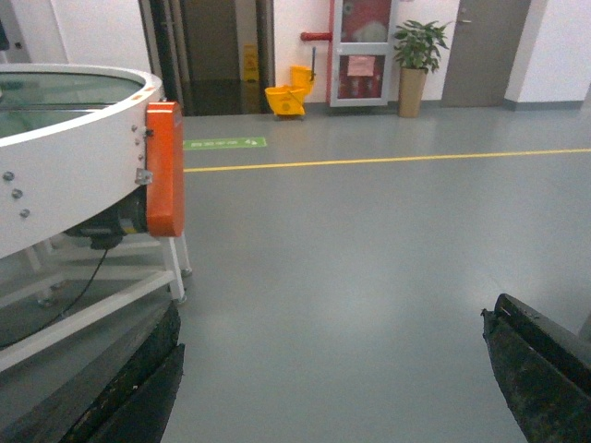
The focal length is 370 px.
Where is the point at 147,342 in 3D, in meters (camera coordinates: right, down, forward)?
(-0.034, 0.025, 0.081)

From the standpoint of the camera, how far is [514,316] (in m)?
0.090

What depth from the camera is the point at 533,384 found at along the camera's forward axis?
84 mm

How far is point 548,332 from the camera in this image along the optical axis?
0.080m

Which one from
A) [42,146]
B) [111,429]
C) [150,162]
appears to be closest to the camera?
[111,429]

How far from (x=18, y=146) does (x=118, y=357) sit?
36.94 inches

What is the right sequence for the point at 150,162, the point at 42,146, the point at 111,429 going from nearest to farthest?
the point at 111,429, the point at 42,146, the point at 150,162

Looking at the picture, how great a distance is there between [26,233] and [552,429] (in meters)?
1.017

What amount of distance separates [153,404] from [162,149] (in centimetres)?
118.2

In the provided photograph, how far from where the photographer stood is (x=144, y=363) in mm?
80

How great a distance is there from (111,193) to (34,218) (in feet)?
0.689

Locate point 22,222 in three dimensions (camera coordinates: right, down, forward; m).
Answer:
(-0.627, -0.018, 0.825)

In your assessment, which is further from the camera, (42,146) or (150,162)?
(150,162)

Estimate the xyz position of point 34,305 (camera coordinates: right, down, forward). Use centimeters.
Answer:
(-109.5, 30.6, 150.4)

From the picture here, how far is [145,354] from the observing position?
80 millimetres

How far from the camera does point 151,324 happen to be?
8.6cm

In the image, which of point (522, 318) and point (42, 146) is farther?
point (42, 146)

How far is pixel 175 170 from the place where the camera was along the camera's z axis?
1.193m

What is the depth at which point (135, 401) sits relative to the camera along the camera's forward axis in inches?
3.01

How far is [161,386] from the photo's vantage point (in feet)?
0.283

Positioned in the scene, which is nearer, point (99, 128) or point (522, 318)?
point (522, 318)

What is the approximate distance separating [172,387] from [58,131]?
969 millimetres
